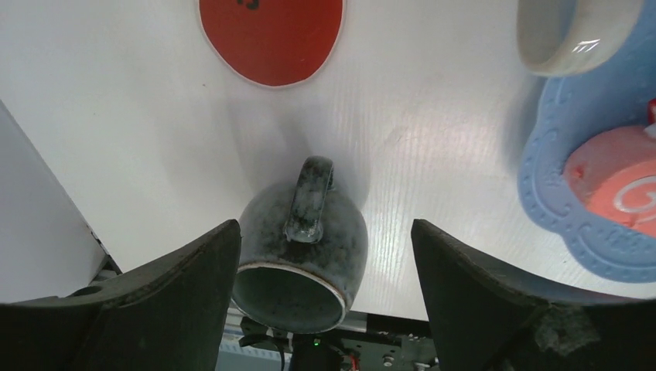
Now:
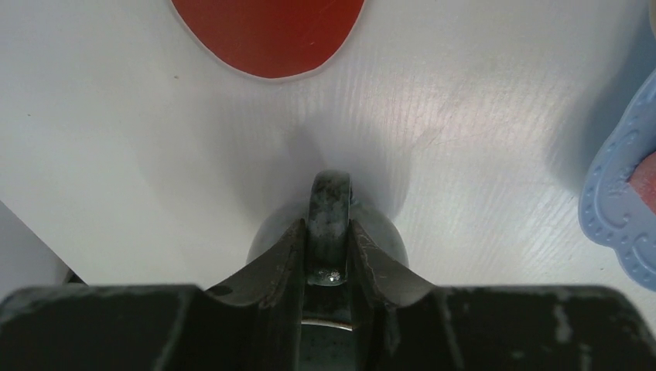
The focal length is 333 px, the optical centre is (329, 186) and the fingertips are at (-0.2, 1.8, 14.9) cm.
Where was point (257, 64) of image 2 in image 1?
[262, 75]
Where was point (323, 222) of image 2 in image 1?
[307, 189]
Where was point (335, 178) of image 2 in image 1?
[321, 161]
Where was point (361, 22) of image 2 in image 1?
[338, 44]
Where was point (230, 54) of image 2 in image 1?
[243, 67]
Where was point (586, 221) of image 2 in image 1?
[528, 206]
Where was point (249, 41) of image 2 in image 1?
[256, 58]
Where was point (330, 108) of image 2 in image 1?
[317, 110]
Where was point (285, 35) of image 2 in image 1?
[283, 54]
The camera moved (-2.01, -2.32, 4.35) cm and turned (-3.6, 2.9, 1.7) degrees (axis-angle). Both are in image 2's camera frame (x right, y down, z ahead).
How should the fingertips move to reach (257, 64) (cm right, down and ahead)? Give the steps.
Match in image 1: (262, 75)
Lens distortion: small
Corrected for the turn = (262, 75) rotated by (3.6, -2.9, -1.7) degrees = (239, 52)
Disparity in x = 239 - 257 = -18 px
Pixels from centre = 239 - 329 = -90 px
Depth = (focal length * move right - pixels from centre * move ahead) / disparity = (333 * (-2.01) - (-90) * 4.35) / (-18) = (-669.33 - (-391.5)) / (-18) = -277.83 / (-18) = 15.4 cm
Right of the camera = (x - centre x) * depth / focal length = (257 - 329) * 15.4 / 333 = -3.3 cm
Down from the camera = (y - centre y) * depth / focal length = (64 - 186) * 15.4 / 333 = -5.6 cm
Offset = (right, down, depth) - fingertips = (-3.3, -5.6, 15.4) - (-0.2, 1.8, 14.9) = (-3.1, -7.4, 0.5) cm
Between the fingers? no
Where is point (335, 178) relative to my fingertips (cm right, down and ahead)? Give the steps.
Match in image 1: (321, 161)
Lens distortion: small
Corrected for the turn = (321, 161) rotated by (3.6, -2.9, -1.7) degrees = (303, 140)
Disparity in y = 140 - 178 = -38 px
Pixels from centre = 140 - 186 = -46 px
Depth = (focal length * move down - pixels from centre * move ahead) / disparity = (333 * (-2.32) - (-46) * 4.35) / (-38) = (-772.56 - (-200.1)) / (-38) = -572.46 / (-38) = 15.1 cm
Right of the camera = (x - centre x) * depth / focal length = (335 - 329) * 15.1 / 333 = 0.3 cm
Down from the camera = (y - centre y) * depth / focal length = (178 - 186) * 15.1 / 333 = -0.4 cm
Offset = (right, down, depth) - fingertips = (0.3, -0.4, 15.1) - (-0.2, 1.8, 14.9) = (0.5, -2.2, 0.2) cm
Between the fingers? no
